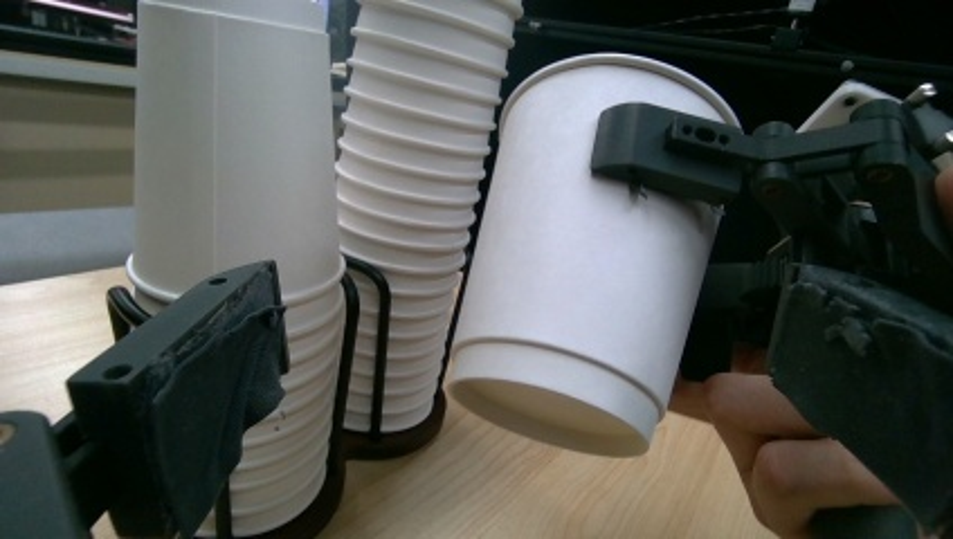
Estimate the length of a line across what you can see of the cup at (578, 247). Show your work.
Actual size ≈ 6.5 cm
Endpoints: (483, 227), (702, 273)
Size in pixels = √((702 - 483)² + (273 - 227)²) = 224 px
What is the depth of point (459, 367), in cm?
13.6
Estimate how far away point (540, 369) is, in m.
0.123
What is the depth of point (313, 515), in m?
0.250
